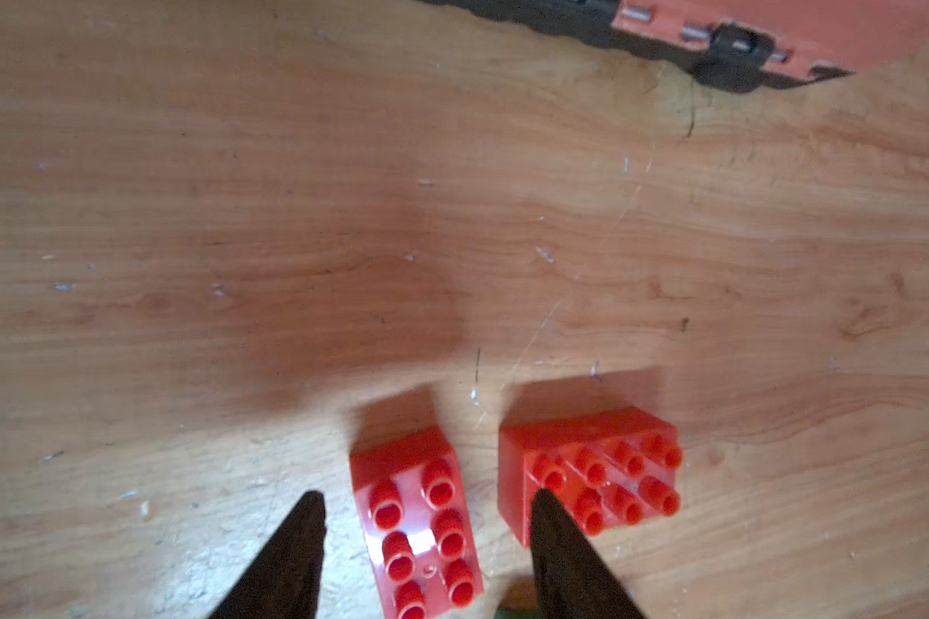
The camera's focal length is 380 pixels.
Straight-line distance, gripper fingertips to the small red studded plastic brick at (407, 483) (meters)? 0.019 meters
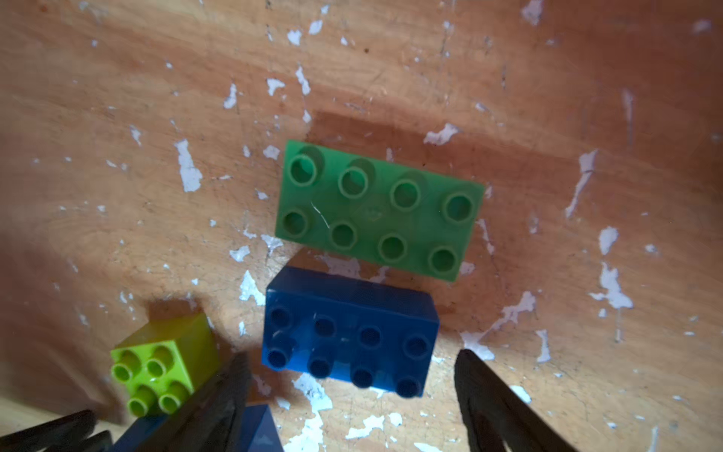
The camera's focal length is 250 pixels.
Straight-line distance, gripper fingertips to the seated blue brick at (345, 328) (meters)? 0.016 meters
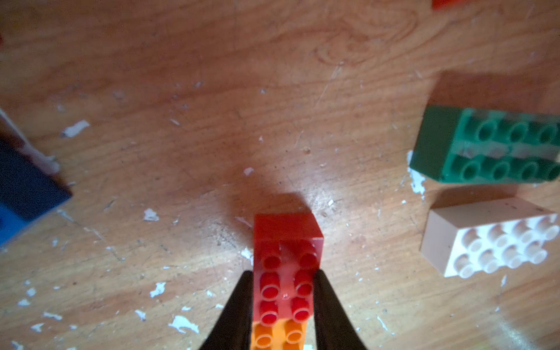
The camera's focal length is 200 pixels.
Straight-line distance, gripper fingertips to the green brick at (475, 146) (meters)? 0.104 meters
